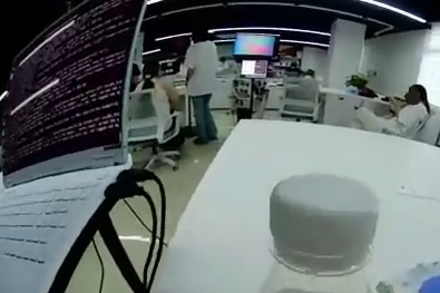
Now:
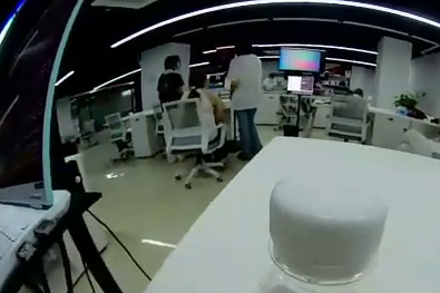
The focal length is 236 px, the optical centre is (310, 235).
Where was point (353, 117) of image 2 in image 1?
[306, 98]
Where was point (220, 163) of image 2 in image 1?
[175, 151]
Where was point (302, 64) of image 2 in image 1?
[256, 48]
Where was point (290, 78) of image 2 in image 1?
[244, 62]
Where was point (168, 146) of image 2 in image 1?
[125, 138]
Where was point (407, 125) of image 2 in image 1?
[358, 103]
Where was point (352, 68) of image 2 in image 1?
[304, 49]
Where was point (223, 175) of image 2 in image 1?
[179, 163]
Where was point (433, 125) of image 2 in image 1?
[384, 103]
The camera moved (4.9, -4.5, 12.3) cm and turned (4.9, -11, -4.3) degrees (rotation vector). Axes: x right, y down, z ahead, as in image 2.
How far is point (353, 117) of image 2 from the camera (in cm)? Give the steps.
In image 1: (306, 98)
Lens distortion: too large to triangulate
Estimated depth ≈ 273.7 cm
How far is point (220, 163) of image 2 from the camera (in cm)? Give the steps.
In image 1: (175, 151)
Lens distortion: too large to triangulate
Estimated depth ≈ 253.3 cm
